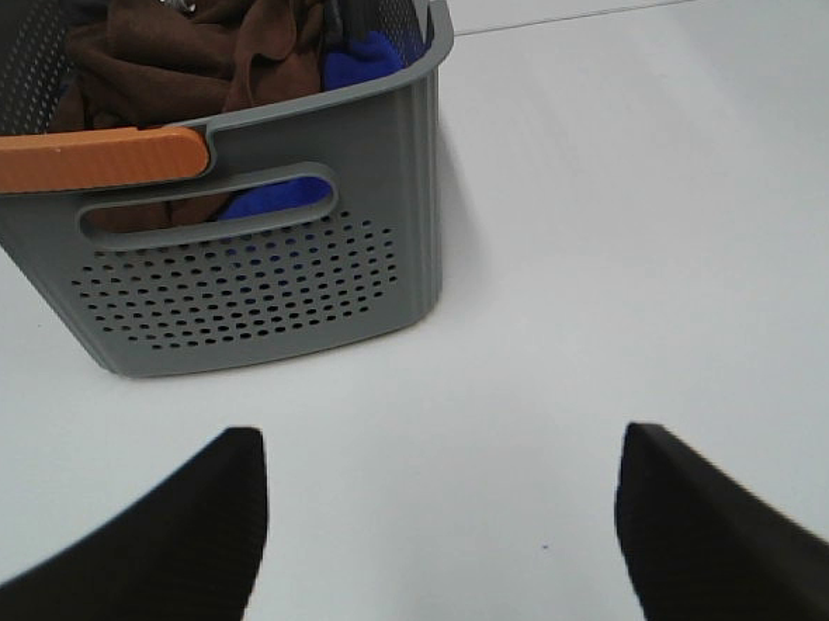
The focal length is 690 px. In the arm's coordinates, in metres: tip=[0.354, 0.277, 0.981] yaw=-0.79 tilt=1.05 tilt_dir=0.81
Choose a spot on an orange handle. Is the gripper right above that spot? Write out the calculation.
Orange handle: at (93, 159)
Where the gripper would land: below the picture
Gap right in the picture ≈ -0.146 m
Gap up in the picture ≈ 0.175 m
Picture right, in the arm's axes = (cos(yaw), sin(yaw)) = (cos(-0.79), sin(-0.79)) = (0.704, -0.710)
Picture up, in the arm's axes = (-sin(yaw), cos(yaw)) = (0.710, 0.704)
Move = gap right × picture right + gap up × picture up = -0.146 × (0.704, -0.710) + 0.175 × (0.710, 0.704) = (0.021, 0.227) m
New position = tip + move = (0.354, 0.277) + (0.021, 0.227) = (0.375, 0.504) m
Length of the move = √(0.021² + 0.227²) = 0.228 m
Lined up (within 0.02 m)? 0.228 ≥ 0.02, so no
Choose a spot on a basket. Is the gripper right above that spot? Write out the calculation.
Basket: at (273, 266)
Where the gripper would land: below the picture
Gap right in the picture ≈ -0.094 m
Gap up in the picture ≈ 0.196 m
Picture right, in the arm's axes = (cos(yaw), sin(yaw)) = (cos(-0.79), sin(-0.79)) = (0.704, -0.710)
Picture up, in the arm's axes = (-sin(yaw), cos(yaw)) = (0.710, 0.704)
Move = gap right × picture right + gap up × picture up = -0.094 × (0.704, -0.710) + 0.196 × (0.710, 0.704) = (0.073, 0.205) m
New position = tip + move = (0.354, 0.277) + (0.073, 0.205) = (0.427, 0.482) m
Length of the move = √(0.073² + 0.205²) = 0.218 m
Lined up (within 0.02 m)? 0.218 ≥ 0.02, so no
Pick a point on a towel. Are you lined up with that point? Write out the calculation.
Towel: at (163, 56)
Where the gripper would land: below the picture
Gap right in the picture ≈ -0.180 m
Gap up in the picture ≈ 0.351 m
Picture right, in the arm's axes = (cos(yaw), sin(yaw)) = (cos(-0.79), sin(-0.79)) = (0.704, -0.710)
Picture up, in the arm's axes = (-sin(yaw), cos(yaw)) = (0.710, 0.704)
Move = gap right × picture right + gap up × picture up = -0.180 × (0.704, -0.710) + 0.351 × (0.710, 0.704) = (0.122, 0.375) m
New position = tip + move = (0.354, 0.277) + (0.122, 0.375) = (0.476, 0.652) m
Length of the move = √(0.122² + 0.375²) = 0.394 m
Lined up (within 0.02 m)? 0.394 ≥ 0.02, so no
